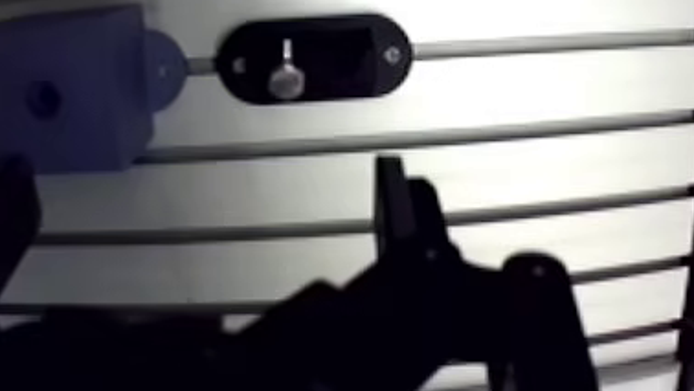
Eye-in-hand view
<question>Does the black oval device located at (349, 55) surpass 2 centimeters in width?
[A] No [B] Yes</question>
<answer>B</answer>
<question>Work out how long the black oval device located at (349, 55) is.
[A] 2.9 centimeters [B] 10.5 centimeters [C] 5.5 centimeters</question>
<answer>B</answer>
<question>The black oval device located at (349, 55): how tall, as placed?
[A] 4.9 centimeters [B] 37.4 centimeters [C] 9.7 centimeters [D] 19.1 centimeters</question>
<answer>A</answer>
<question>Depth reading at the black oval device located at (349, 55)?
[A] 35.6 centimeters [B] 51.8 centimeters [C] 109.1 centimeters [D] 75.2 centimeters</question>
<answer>A</answer>
